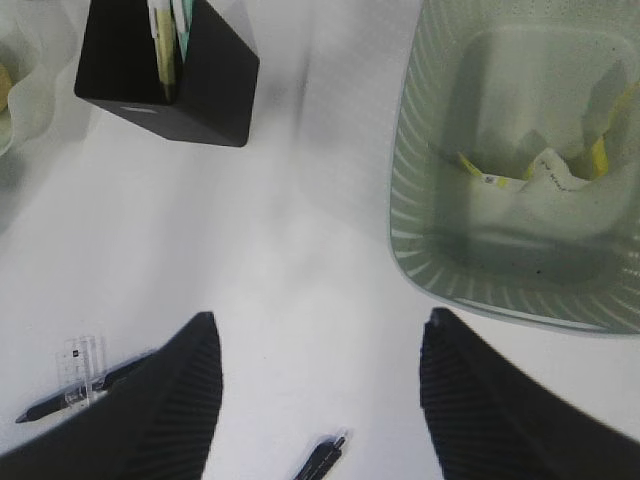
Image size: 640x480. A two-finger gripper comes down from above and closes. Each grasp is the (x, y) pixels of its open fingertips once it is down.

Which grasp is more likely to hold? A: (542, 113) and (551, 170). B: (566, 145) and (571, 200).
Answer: B

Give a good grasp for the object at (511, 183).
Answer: [[542, 143], [549, 200]]

